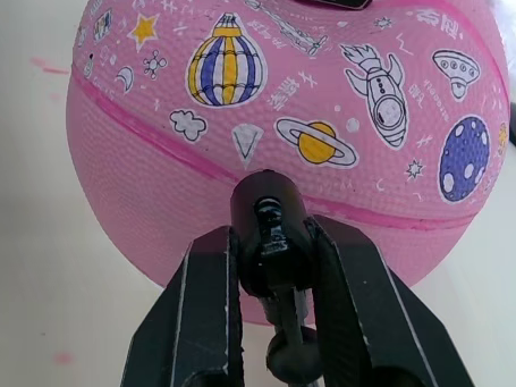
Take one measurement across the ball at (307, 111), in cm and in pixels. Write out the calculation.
Physical span ≈ 14.2 cm
Opposite edges: (67, 111), (508, 111)
Span in the image = 508 − 67 = 441 px
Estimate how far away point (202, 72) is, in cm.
11.5
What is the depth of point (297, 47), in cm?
11.7
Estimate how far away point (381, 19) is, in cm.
12.9
